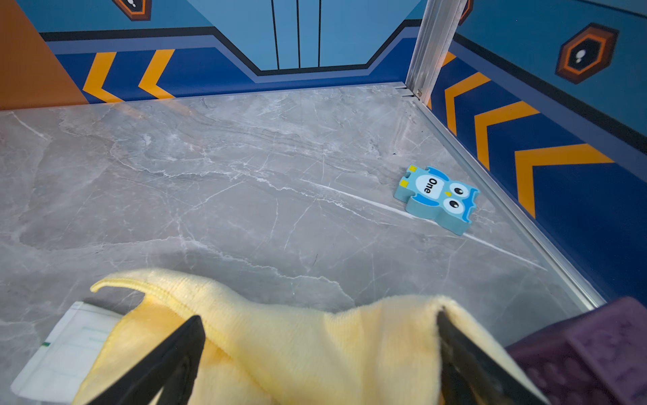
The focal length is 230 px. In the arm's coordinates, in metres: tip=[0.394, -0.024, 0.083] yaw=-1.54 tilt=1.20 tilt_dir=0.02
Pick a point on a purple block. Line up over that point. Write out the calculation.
Purple block: at (583, 359)
Going straight down, the gripper lands at: (315, 361)
Error right in the picture ≈ 0.129 m
Error up in the picture ≈ -0.006 m
Picture right, in the arm's axes = (cos(yaw), sin(yaw)) = (cos(-1.54), sin(-1.54)) = (0.031, -1.000)
Picture up, in the arm's axes = (-sin(yaw), cos(yaw)) = (1.000, 0.031)
Move = error right * picture right + error up * picture up = 0.129 * (0.031, -1.000) + (-0.006) * (1.000, 0.031) = (-0.002, -0.129) m
Goal = tip + move = (0.394, -0.024) + (-0.002, -0.129) = (0.392, -0.153) m
Length of the move = sqrt((-0.002)^2 + (-0.129)^2) = 0.129 m
Lined up before the move (within 0.02 m)? 0.129 >= 0.02, so no
